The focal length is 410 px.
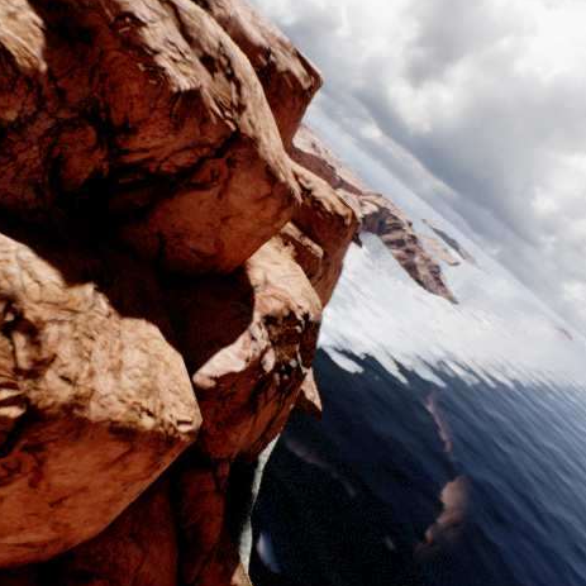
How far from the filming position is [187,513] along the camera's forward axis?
24820mm

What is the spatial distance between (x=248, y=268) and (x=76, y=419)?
17.9m

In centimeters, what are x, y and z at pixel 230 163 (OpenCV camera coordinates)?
(-344, -709, 2172)

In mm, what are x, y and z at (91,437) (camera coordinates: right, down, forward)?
(-7408, 5291, 14350)

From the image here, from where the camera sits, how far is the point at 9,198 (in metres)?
14.1

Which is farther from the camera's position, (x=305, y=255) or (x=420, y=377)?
(x=420, y=377)

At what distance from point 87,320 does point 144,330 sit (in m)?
3.18

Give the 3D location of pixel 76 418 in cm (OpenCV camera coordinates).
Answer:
(-758, 437, 1358)

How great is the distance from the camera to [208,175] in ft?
70.9

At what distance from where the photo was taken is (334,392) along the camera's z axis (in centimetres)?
5544

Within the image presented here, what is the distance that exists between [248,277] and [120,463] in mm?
15720

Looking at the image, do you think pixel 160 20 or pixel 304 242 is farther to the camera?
pixel 304 242

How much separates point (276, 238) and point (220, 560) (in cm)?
2671

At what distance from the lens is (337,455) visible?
46.3m

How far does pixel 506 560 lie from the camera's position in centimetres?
5361

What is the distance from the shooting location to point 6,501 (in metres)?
13.9

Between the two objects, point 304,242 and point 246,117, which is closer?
point 246,117

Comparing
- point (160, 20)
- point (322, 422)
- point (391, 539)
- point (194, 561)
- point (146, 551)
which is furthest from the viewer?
point (322, 422)

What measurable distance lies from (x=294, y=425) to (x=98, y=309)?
3366cm

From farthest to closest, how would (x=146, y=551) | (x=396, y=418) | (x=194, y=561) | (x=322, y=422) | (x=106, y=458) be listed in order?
1. (x=396, y=418)
2. (x=322, y=422)
3. (x=194, y=561)
4. (x=146, y=551)
5. (x=106, y=458)

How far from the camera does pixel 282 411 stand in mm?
31537

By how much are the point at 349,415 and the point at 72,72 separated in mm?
48609

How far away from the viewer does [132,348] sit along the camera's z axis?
1643 centimetres
